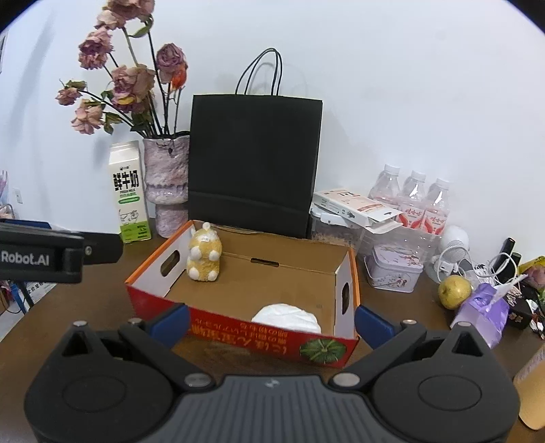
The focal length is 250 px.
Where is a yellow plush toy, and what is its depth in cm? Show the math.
Position in the image: (205, 245)
Edges: (189, 249), (221, 254)
Apparent size = √((221 − 189)² + (254 − 249)²) = 32 px
Physical size ≈ 5.3 cm
Distance from the camera = focal length × physical size ÷ apparent size = 250 × 5.3 ÷ 32 = 41.4 cm
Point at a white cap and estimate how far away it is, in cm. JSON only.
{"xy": [392, 169], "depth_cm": 45.6}
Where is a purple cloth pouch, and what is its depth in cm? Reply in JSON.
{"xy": [485, 309], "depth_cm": 31.2}
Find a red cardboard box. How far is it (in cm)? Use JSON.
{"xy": [264, 270], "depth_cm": 49.8}
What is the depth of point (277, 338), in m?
0.30
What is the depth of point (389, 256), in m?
0.47
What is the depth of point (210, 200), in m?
0.50
